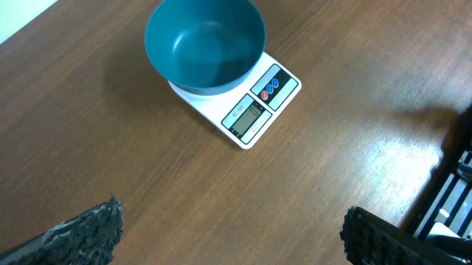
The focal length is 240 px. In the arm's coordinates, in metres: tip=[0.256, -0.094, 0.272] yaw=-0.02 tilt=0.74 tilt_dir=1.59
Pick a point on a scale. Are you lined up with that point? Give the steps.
Scale: pixel (243, 110)
Where the gripper would land if it went straight down: (241, 207)
Gap right in the image ≈ 0.004 m
Gap up in the image ≈ 0.151 m
Image right, in the arm's axes = (cos(yaw), sin(yaw)) = (cos(-0.02), sin(-0.02)) = (1.000, -0.020)
Image up, in the arm's axes = (-sin(yaw), cos(yaw)) = (0.020, 1.000)
Move = gap right * image right + gap up * image up = 0.004 * (1.000, -0.020) + 0.151 * (0.020, 1.000) = (0.007, 0.151) m
New position = tip + move = (0.256, -0.094) + (0.007, 0.151) = (0.263, 0.057) m
Distance to move = sqrt(0.007^2 + 0.151^2) = 0.151 m
Lined up (within 0.02 m)? 0.151 >= 0.02, so no
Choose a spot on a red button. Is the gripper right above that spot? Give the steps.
Red button: pixel (264, 95)
Where the gripper would land if it went straight down: (241, 207)
Gap right in the image ≈ 0.037 m
Gap up in the image ≈ 0.178 m
Image right, in the arm's axes = (cos(yaw), sin(yaw)) = (cos(-0.02), sin(-0.02)) = (1.000, -0.020)
Image up, in the arm's axes = (-sin(yaw), cos(yaw)) = (0.020, 1.000)
Move = gap right * image right + gap up * image up = 0.037 * (1.000, -0.020) + 0.178 * (0.020, 1.000) = (0.041, 0.177) m
New position = tip + move = (0.256, -0.094) + (0.041, 0.177) = (0.297, 0.083) m
Distance to move = sqrt(0.041^2 + 0.177^2) = 0.182 m
Lined up (within 0.02 m)? 0.182 >= 0.02, so no
